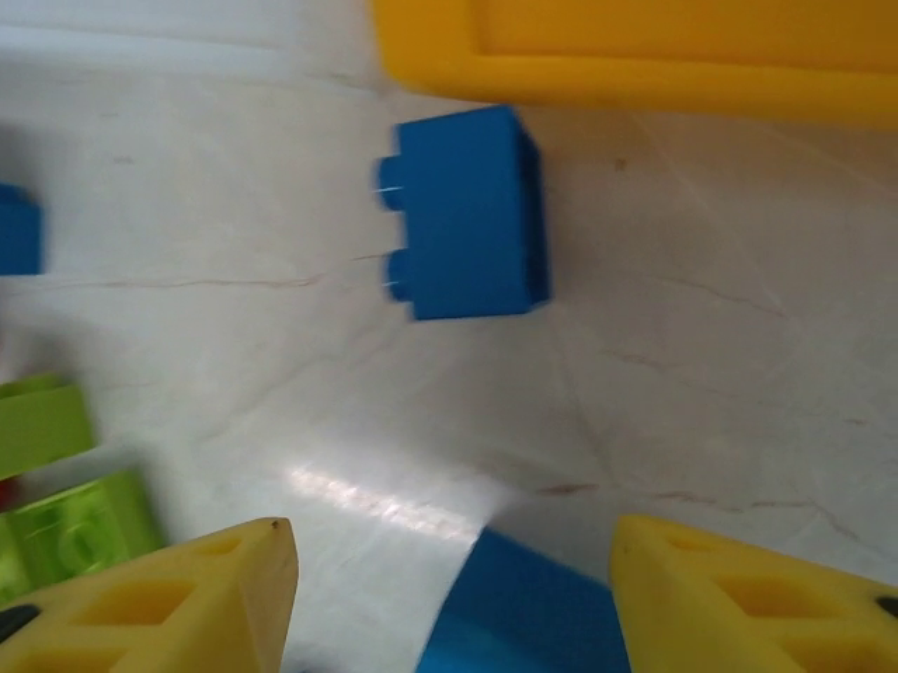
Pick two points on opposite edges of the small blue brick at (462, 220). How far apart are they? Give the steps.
Actual size ≈ 3.0 cm
Endpoints: (454, 115), (470, 315)
Apparent size = √((470 - 454)² + (315 - 115)²) = 201 px
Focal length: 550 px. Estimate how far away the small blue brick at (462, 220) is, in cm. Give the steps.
Depth = focal length × actual size / apparent size = 550 × 3.0 / 201 = 8.2 cm
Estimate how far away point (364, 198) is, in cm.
12.2
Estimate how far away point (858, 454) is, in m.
0.099
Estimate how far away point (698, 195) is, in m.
0.102
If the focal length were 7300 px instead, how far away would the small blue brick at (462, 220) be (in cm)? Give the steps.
Depth = focal length × actual size / apparent size = 7300 × 3.0 / 201 = 109.0 cm
